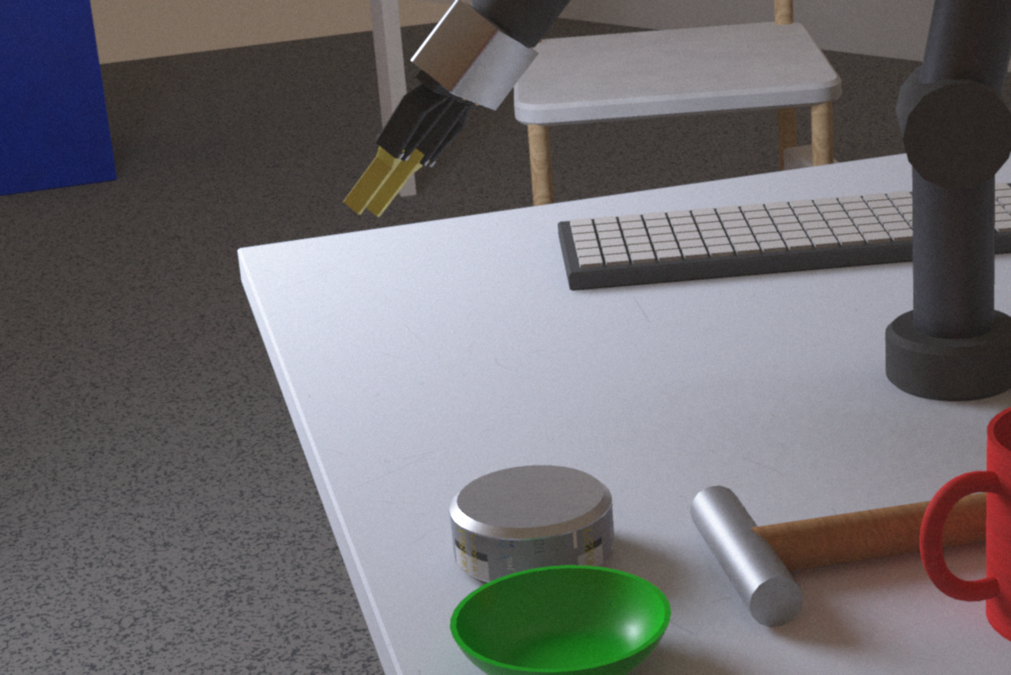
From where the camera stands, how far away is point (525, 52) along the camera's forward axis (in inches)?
49.72

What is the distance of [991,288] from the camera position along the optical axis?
122.0cm

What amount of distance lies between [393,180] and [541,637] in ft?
1.29

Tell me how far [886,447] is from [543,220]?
20.69 inches

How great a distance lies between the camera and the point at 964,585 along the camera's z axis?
94.5cm

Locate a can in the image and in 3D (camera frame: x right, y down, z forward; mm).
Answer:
(531, 521), at (13, 93, 1029)

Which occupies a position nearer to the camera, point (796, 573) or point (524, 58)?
point (796, 573)

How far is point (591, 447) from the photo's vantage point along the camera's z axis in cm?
119.8

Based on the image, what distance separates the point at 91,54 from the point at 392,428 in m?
3.09

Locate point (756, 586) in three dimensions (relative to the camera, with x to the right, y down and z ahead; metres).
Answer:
(0.120, 0.119, 0.971)

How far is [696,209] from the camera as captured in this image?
1571 mm

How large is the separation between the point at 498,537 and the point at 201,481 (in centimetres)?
179.0

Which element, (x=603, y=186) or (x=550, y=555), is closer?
(x=550, y=555)

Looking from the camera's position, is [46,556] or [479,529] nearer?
[479,529]

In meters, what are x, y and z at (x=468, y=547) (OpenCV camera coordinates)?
(-0.019, 0.107, 1.039)

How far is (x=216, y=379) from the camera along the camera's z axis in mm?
3124

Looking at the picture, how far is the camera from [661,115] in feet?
8.85

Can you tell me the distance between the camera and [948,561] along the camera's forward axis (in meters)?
1.03

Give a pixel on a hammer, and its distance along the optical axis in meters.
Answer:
[813, 544], 1.018 meters
